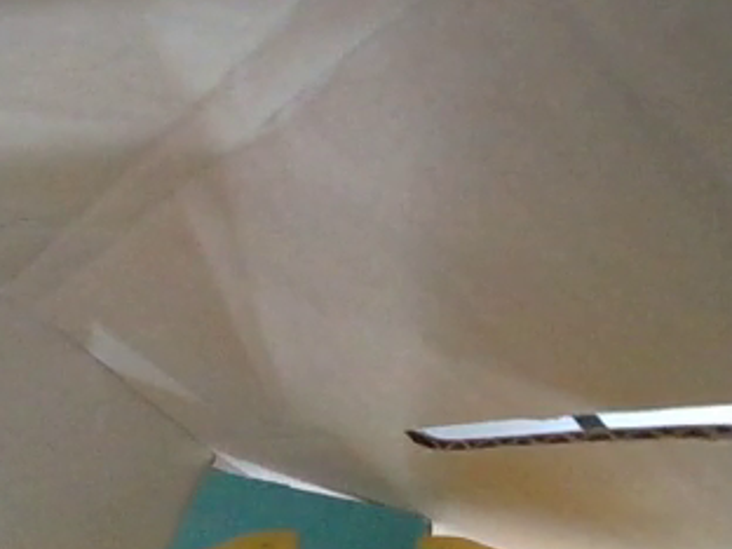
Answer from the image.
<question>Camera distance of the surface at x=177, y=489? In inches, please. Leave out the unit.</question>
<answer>4.5</answer>
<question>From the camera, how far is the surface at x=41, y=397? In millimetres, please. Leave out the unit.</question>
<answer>107</answer>
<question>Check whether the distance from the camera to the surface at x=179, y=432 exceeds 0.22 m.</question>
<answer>No.</answer>
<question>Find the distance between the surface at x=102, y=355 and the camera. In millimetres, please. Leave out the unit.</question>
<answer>108</answer>
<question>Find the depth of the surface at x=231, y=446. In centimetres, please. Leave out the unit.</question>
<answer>11.1</answer>
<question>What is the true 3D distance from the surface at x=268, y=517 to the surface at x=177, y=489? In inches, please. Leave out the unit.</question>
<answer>0.6</answer>
